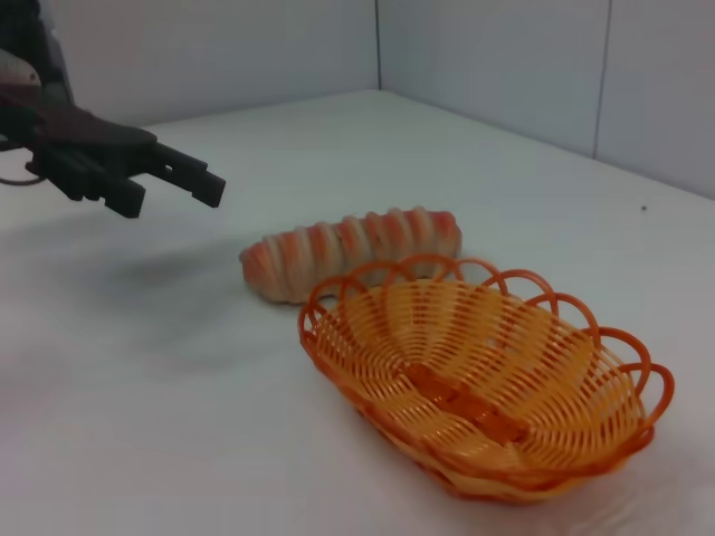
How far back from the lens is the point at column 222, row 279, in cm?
roughly 47.7cm

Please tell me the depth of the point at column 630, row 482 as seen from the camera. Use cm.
roughly 28.6cm

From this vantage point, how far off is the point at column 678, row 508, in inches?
roughly 10.7in

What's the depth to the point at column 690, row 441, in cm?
roughly 30.3cm

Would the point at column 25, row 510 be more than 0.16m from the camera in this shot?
yes

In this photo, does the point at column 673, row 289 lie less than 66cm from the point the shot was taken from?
yes

